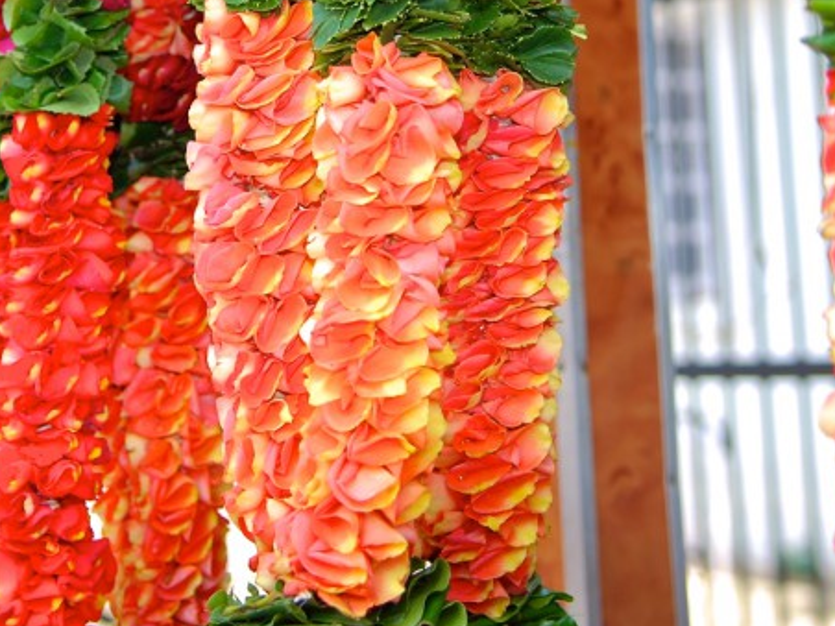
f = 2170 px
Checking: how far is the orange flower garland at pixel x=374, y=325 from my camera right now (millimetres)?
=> Approximately 914 millimetres.
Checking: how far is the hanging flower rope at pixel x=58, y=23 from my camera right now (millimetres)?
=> Approximately 1059 millimetres.
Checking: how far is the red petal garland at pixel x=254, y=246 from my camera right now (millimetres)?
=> Approximately 963 millimetres.
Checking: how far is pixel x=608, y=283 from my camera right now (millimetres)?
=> Approximately 1400 millimetres.
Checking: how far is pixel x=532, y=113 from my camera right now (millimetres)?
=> Approximately 993 millimetres.
